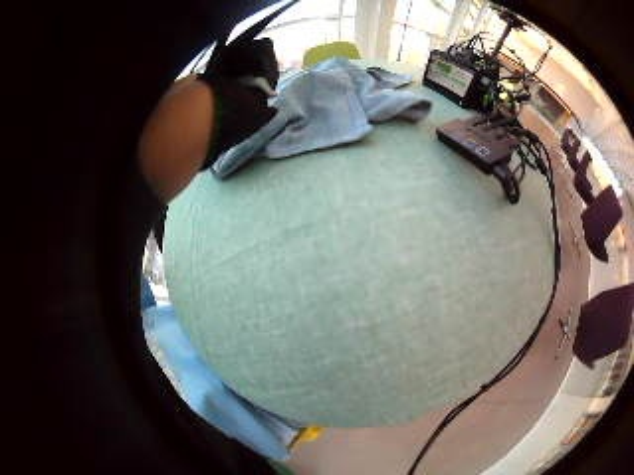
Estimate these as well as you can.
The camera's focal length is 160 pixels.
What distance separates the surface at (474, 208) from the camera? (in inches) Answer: 5.4 inches
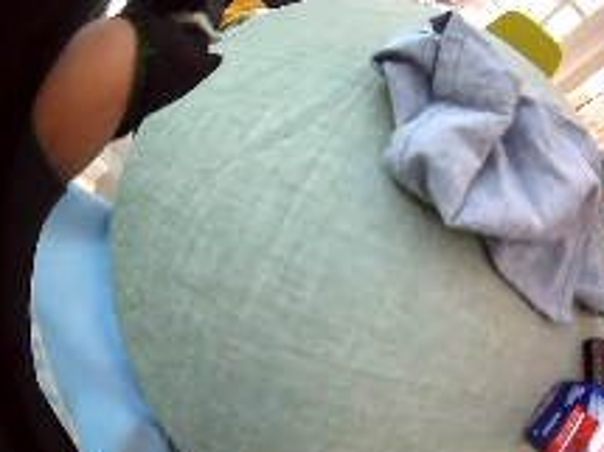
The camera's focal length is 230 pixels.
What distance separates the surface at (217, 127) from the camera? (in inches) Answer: 7.4 inches
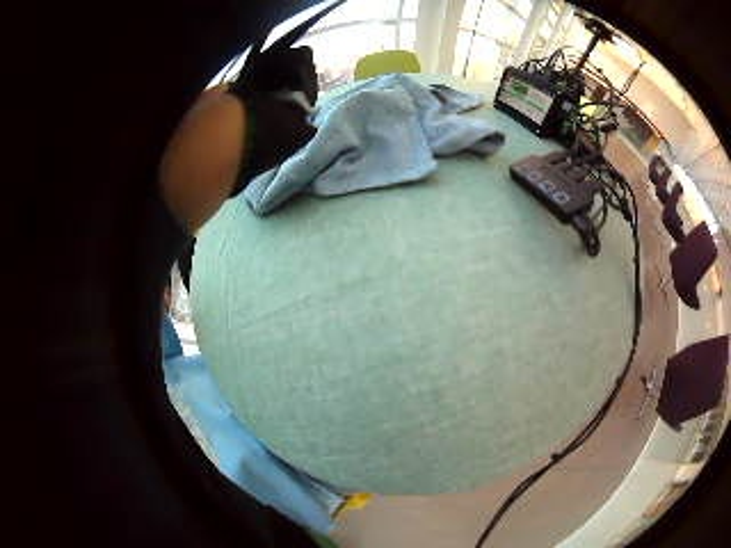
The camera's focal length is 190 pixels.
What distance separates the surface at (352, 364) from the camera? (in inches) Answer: 4.7 inches
